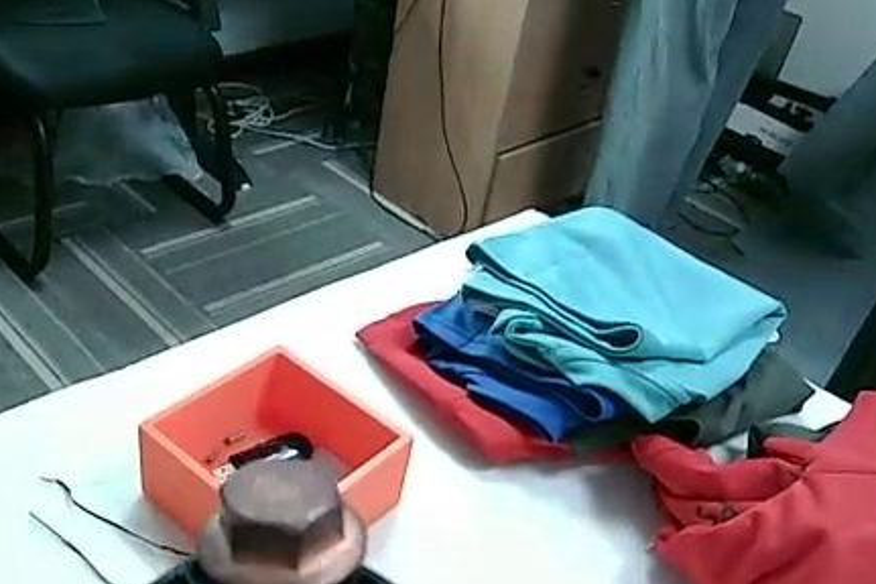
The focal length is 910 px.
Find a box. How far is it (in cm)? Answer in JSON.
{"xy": [269, 399], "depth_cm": 51.8}
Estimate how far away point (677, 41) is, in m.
1.377
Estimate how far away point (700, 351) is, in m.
0.546
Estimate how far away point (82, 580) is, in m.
0.442
